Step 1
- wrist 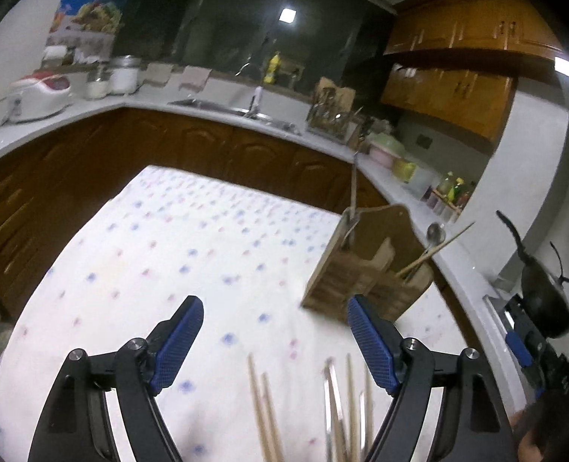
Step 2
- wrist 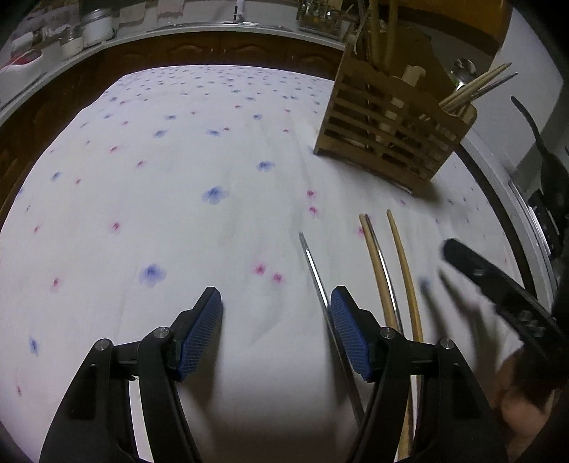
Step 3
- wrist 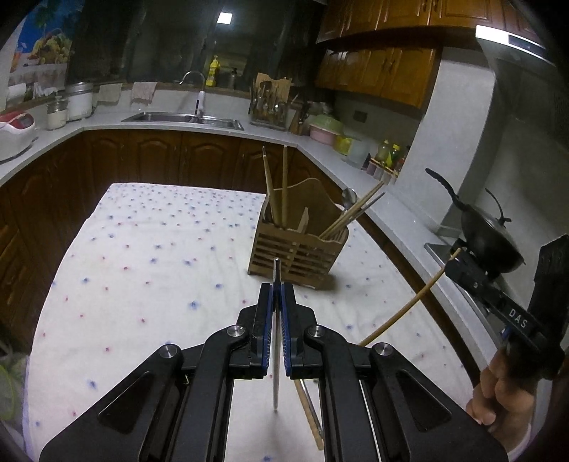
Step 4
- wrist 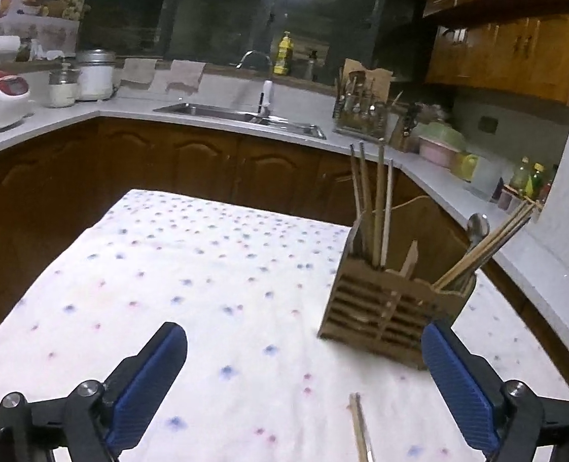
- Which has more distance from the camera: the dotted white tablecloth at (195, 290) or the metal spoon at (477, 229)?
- the dotted white tablecloth
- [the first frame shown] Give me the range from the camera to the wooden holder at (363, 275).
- 27.5 cm
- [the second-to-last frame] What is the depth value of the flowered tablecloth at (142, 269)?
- 32.9 cm
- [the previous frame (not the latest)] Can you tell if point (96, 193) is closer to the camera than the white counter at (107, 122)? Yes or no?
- no
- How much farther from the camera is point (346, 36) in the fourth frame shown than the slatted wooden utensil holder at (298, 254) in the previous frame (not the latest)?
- 129.3 cm
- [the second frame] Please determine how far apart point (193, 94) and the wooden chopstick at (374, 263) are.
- 32.5 cm
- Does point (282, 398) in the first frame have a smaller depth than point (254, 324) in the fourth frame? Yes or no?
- yes
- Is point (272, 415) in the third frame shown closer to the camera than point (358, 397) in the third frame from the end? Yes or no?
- no
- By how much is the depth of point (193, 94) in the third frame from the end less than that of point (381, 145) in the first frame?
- 124.8 cm
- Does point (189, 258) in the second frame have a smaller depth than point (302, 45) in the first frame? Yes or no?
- yes
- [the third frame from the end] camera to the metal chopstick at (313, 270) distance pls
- 15.1 cm
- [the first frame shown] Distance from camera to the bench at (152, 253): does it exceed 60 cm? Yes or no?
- no
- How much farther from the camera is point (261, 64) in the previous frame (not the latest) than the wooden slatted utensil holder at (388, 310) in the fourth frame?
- 116.1 cm
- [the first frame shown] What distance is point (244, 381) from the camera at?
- 21.0 cm
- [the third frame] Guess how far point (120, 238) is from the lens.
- 36.6 cm
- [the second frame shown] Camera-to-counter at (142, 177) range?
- 16.7 cm
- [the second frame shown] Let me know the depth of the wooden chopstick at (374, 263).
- 16.3 cm
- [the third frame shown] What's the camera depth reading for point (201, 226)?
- 47.4 cm
